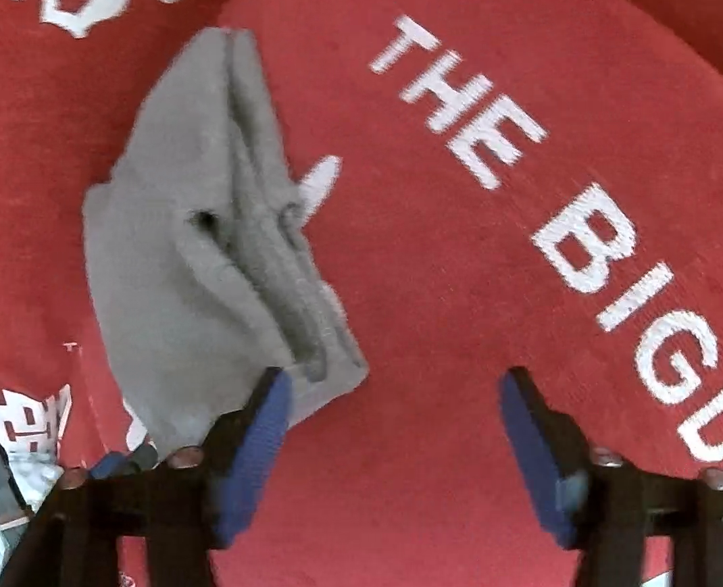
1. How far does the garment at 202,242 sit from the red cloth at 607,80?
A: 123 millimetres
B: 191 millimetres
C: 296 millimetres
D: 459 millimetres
B: 191 millimetres
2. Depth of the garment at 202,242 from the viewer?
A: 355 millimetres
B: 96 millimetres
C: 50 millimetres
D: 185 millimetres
D: 185 millimetres
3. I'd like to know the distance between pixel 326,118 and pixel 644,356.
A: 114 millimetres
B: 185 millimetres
B: 185 millimetres
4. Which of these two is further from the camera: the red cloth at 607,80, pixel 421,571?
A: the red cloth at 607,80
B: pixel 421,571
B: pixel 421,571
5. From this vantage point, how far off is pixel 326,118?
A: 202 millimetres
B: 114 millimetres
A: 202 millimetres
